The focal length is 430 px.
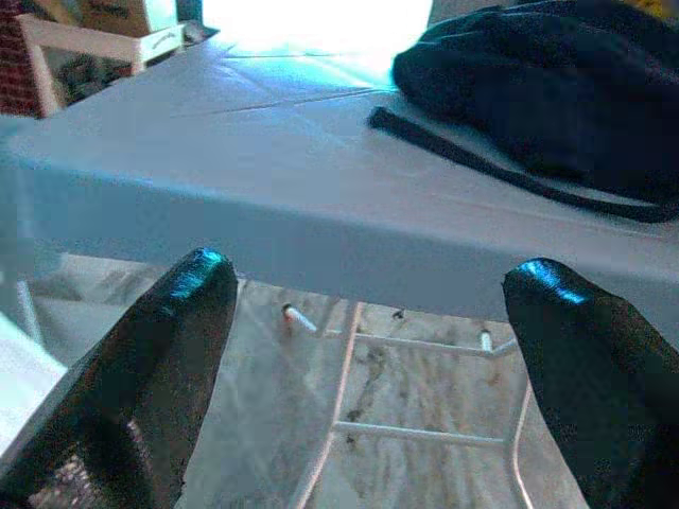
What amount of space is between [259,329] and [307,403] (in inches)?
9.11

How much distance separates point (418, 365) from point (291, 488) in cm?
41.4

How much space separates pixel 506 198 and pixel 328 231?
0.10 metres

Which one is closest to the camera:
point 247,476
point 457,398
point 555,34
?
point 555,34

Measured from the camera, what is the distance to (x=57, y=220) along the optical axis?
181mm

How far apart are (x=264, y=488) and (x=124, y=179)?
76.6 centimetres

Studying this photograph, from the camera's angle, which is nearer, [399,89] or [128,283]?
[399,89]

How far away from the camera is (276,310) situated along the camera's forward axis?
1119mm

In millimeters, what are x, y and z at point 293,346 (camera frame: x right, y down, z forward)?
(-113, 228, 1036)

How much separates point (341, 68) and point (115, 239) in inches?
11.37

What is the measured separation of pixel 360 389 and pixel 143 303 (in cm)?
95.0

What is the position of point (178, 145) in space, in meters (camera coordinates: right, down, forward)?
(-0.078, -0.051, 0.208)

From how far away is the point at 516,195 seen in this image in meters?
0.23

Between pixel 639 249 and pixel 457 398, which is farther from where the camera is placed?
pixel 457 398

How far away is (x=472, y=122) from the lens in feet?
0.96

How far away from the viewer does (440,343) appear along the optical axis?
111.9cm

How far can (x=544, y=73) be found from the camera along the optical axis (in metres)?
0.27

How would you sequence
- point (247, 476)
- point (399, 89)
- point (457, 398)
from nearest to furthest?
point (399, 89), point (247, 476), point (457, 398)

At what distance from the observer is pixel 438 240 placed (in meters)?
0.19

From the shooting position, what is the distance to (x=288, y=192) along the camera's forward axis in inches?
7.58

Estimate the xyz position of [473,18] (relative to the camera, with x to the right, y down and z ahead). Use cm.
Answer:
(9.7, -16.9, 31.1)

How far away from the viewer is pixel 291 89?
31.8cm

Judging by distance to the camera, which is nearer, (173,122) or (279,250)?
(279,250)
